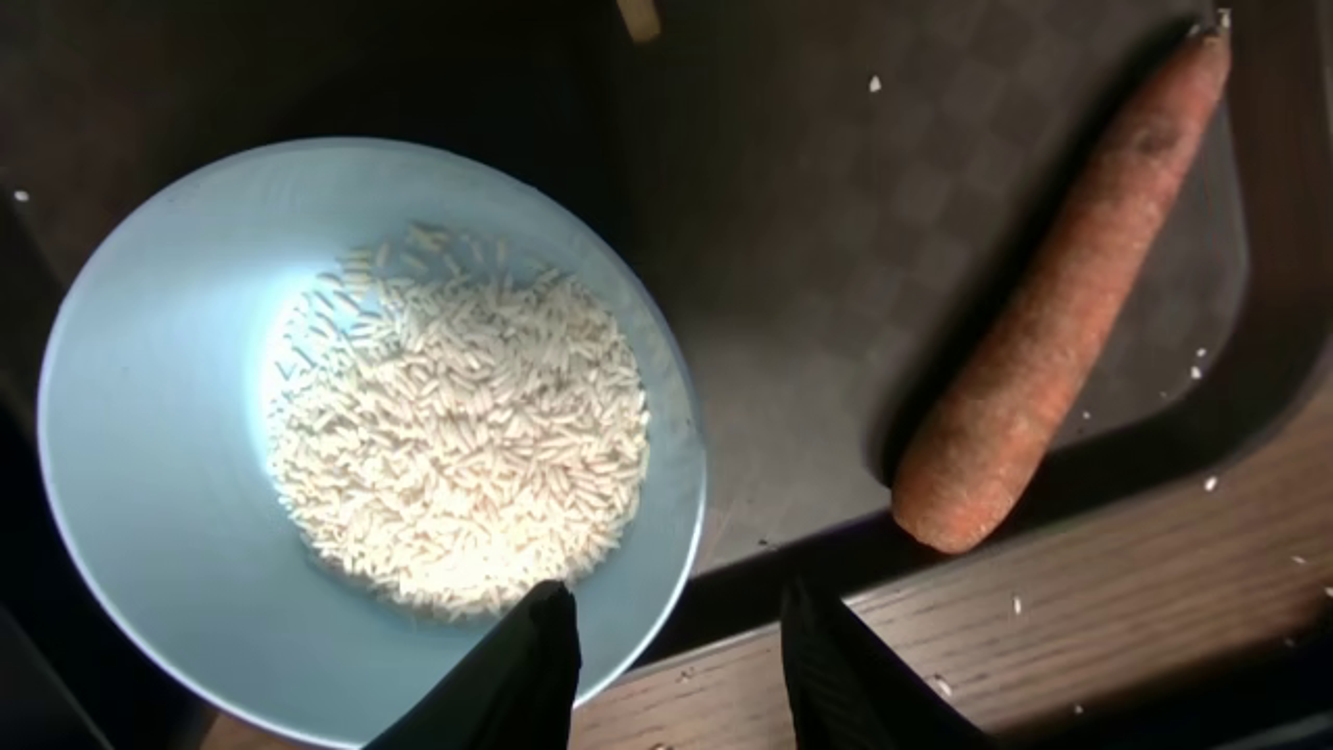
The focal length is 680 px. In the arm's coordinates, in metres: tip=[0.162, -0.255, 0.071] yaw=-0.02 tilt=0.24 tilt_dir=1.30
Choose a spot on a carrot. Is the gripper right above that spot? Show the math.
Carrot: pixel (973, 455)
Going straight down, the gripper lands at: (648, 437)
Gap right in the picture ≈ 0.072 m
Gap up in the picture ≈ 0.004 m
Picture right, in the arm's axes = (cos(yaw), sin(yaw)) = (cos(-0.02), sin(-0.02)) = (1.000, -0.020)
Picture up, in the arm's axes = (-sin(yaw), cos(yaw)) = (0.020, 1.000)
Move = gap right · picture right + gap up · picture up = 0.072 · (1.000, -0.020) + 0.004 · (0.020, 1.000) = (0.072, 0.003) m
New position = tip + move = (0.162, -0.255) + (0.072, 0.003) = (0.234, -0.252) m
Length of the move = √(0.072² + 0.003²) = 0.072 m
Lined up (within 0.02 m)? 0.072 ≥ 0.02, so no
